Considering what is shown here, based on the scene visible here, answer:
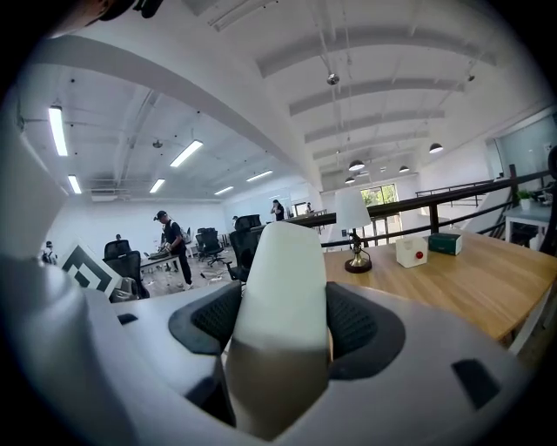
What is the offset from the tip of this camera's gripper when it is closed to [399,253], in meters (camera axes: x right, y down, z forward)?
(0.555, 0.103, 0.370)

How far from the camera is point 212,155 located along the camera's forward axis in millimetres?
4183

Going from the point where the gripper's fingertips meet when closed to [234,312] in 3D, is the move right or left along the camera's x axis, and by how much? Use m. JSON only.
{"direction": "left", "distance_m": 0.026}

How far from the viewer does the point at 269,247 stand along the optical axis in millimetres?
103

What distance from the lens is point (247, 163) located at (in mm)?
5424

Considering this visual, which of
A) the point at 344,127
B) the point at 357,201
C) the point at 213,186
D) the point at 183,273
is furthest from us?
the point at 213,186

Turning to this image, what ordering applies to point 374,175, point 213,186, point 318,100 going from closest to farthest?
point 318,100 → point 374,175 → point 213,186

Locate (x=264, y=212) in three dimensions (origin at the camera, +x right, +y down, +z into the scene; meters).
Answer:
(-0.743, -0.367, 5.859)

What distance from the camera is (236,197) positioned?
20.923 ft

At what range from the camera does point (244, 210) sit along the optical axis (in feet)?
20.092

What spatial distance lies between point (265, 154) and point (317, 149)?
2.127 m

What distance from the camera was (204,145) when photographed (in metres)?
3.477

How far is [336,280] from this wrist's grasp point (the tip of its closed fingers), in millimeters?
520

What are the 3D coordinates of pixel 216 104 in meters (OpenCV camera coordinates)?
(-0.599, -1.082, 0.912)

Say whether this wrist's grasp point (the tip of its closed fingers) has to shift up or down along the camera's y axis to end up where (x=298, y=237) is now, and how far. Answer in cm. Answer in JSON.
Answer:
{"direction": "up", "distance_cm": 3.8}

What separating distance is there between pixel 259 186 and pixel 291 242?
20.626 feet

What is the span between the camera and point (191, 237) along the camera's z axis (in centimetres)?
269.5

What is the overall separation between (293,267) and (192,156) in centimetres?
535.1

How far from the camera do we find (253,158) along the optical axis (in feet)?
16.796

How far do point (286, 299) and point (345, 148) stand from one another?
597.4cm

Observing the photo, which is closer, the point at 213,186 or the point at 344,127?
the point at 344,127

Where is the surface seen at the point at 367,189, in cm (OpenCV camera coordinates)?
(405.5, -143.6, 539.5)

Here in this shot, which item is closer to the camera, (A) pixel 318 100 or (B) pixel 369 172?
(A) pixel 318 100

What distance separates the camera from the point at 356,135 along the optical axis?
385.8 cm

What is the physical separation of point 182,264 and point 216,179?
5.074 metres

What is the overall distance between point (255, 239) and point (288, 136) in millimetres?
2476

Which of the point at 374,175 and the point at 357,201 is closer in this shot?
the point at 357,201
